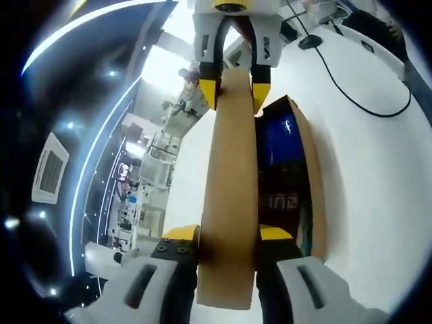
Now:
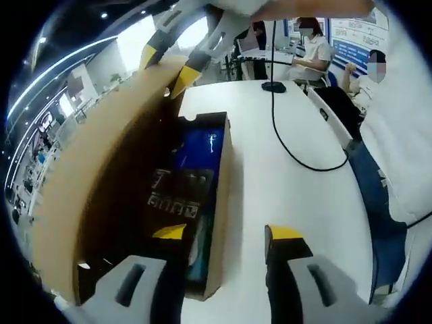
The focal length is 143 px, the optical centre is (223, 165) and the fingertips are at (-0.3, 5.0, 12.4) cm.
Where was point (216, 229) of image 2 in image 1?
[315, 211]
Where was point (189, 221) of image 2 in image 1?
[292, 211]
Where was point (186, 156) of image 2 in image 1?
[272, 152]
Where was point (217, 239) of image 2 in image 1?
[317, 219]
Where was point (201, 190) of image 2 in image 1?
[297, 179]
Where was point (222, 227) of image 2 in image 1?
[322, 207]
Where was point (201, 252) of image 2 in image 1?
[306, 235]
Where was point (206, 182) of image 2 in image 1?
[298, 170]
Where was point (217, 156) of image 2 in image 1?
[298, 139]
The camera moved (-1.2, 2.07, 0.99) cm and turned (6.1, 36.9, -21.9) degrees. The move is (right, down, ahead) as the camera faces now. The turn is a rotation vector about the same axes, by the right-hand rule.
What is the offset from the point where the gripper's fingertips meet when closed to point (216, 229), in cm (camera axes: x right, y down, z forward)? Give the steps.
In image 1: (315, 211)
Lens distortion: too large to triangulate
Estimated depth ≈ 15.6 cm
Right of the camera ≈ -0.9 cm
Down from the camera ≈ 7.5 cm
From the fingertips = (right, down, depth) − fingertips = (-0.9, 7.5, 15.6) − (-0.3, 5.0, 12.4) = (-0.6, 2.5, 3.2) cm
Is that point where the fingertips would close? no
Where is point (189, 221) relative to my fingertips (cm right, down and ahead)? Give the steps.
In image 1: (292, 211)
Lens distortion: too large to triangulate
Estimated depth ≈ 16.7 cm
Right of the camera ≈ -4.3 cm
Down from the camera ≈ 7.0 cm
From the fingertips = (right, down, depth) − fingertips = (-4.3, 7.0, 16.7) − (-0.3, 5.0, 12.4) = (-4.0, 2.0, 4.3) cm
Is that point where the fingertips would close? no
